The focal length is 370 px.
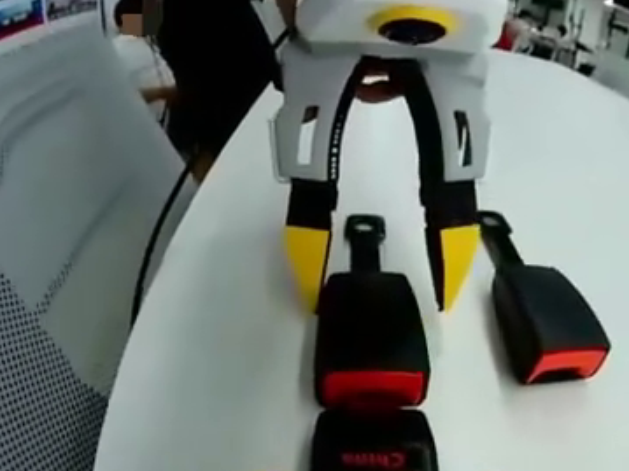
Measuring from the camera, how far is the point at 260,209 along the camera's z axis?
312 mm

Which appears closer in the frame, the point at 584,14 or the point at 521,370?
the point at 521,370

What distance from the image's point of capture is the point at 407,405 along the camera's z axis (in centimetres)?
15.2

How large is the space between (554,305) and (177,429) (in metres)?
0.212

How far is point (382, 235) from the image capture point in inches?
10.62

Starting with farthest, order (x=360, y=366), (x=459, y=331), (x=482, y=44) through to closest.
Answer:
(x=459, y=331), (x=360, y=366), (x=482, y=44)

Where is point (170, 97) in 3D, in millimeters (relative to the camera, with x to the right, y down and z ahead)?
(-594, -577, 1370)

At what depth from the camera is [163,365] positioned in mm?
193

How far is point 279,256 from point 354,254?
2.09 inches

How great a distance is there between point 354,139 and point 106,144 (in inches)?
10.51

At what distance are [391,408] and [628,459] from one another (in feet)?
0.456

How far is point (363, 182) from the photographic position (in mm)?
337

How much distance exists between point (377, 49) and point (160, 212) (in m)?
0.232

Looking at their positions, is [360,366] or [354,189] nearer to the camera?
[360,366]

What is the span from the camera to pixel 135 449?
15.2 centimetres

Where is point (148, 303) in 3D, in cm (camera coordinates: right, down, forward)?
(-11.5, 4.2, 23.4)

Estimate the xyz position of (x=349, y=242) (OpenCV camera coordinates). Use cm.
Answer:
(2.5, 0.5, 26.9)

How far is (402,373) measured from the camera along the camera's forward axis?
14.7 centimetres

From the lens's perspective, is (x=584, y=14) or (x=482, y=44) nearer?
(x=482, y=44)

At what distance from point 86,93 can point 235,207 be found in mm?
171

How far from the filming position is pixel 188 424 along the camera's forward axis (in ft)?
0.535

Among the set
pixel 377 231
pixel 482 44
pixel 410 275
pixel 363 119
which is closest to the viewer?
pixel 482 44

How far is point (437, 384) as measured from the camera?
0.562 feet
